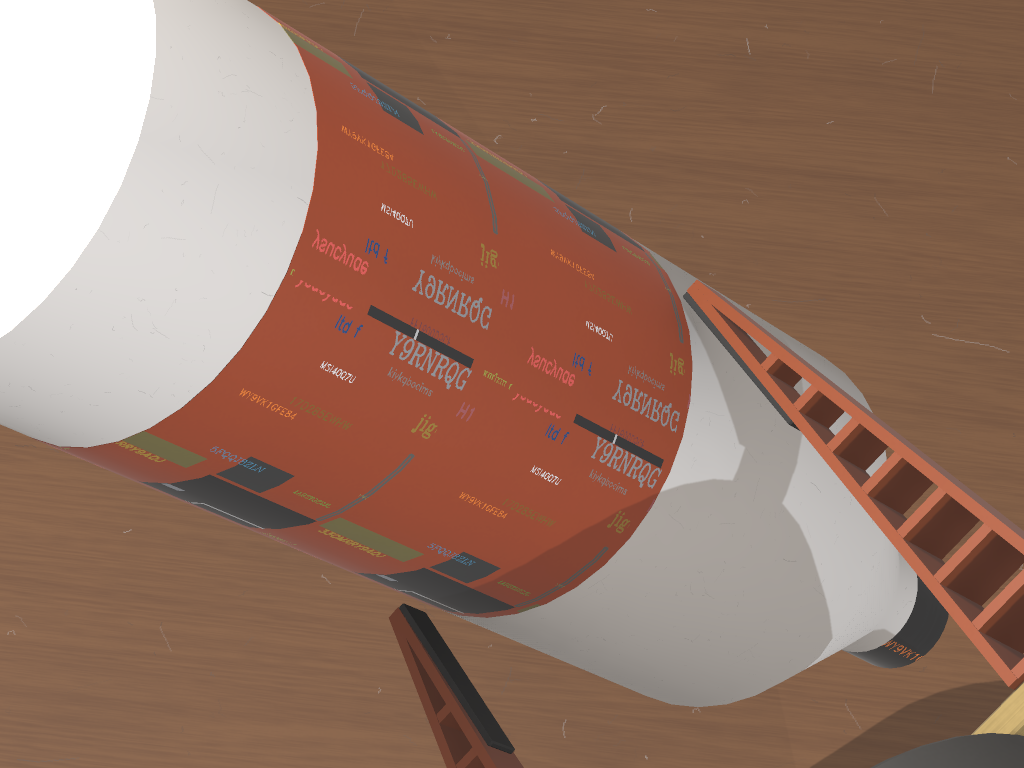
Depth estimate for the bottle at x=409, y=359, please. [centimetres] Roughly 51.5 centimeters
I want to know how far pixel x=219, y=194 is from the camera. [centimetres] Roughly 47.5 centimeters
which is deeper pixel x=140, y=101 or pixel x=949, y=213 Pixel x=949, y=213
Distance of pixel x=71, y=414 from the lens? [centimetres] Roughly 49.1 centimeters
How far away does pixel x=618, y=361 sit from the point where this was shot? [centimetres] Roughly 55.7 centimeters
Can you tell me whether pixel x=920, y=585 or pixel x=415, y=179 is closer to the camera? Pixel x=415, y=179
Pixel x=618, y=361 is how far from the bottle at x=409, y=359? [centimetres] Roughly 5.8 centimeters
